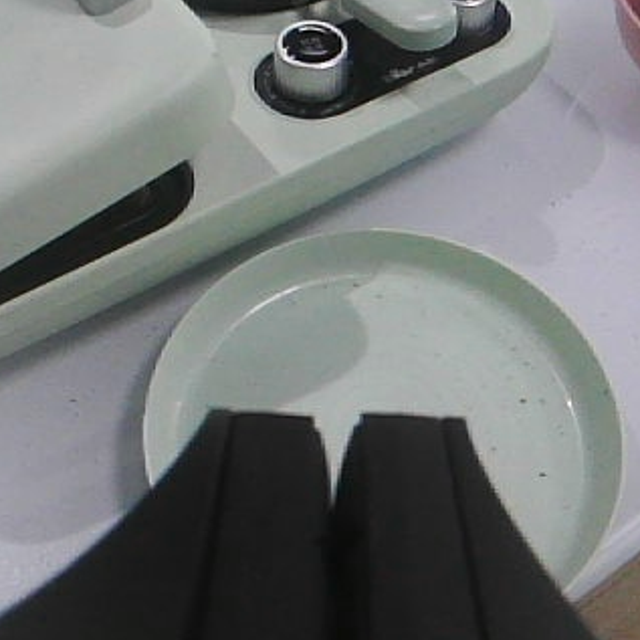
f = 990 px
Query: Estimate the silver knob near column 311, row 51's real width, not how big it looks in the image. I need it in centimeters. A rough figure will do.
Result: About 3 centimeters.
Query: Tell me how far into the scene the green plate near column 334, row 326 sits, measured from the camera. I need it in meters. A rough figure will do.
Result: Somewhere near 0.43 meters.
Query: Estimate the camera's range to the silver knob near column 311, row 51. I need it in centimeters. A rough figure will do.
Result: Close to 43 centimeters.
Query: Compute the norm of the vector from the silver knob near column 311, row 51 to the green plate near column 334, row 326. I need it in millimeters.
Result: Around 119 millimeters, point to point.
